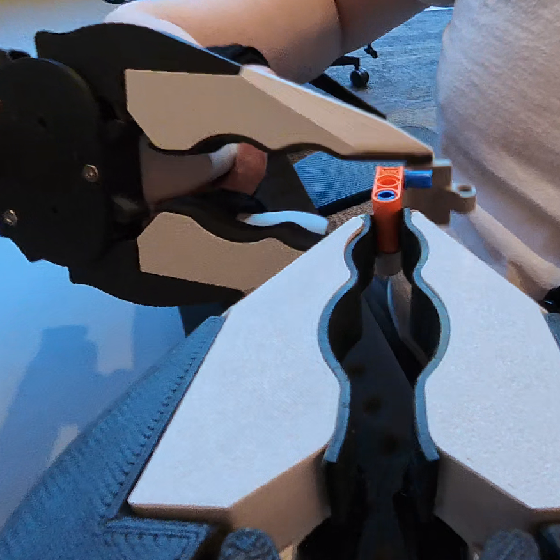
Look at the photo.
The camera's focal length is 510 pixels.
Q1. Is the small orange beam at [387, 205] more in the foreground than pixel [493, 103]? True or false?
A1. True

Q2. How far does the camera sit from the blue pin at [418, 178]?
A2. 145 millimeters

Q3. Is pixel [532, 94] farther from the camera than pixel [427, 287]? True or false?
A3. True

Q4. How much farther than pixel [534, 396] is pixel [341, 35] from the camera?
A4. 339 millimeters

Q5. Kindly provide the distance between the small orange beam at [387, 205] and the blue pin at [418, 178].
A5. 23 millimeters

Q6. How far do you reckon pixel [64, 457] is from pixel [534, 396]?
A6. 68 millimeters

